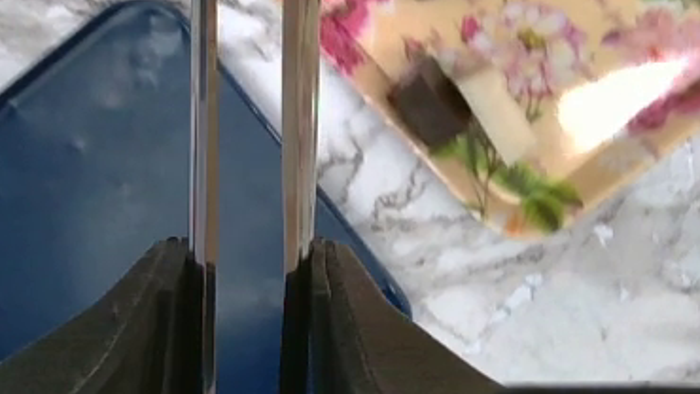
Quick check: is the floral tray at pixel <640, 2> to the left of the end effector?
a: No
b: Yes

a

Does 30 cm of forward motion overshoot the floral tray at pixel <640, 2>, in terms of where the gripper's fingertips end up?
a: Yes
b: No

a

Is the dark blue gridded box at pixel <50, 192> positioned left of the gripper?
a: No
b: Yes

b

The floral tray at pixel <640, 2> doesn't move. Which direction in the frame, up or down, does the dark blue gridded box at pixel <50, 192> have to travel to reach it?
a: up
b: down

a

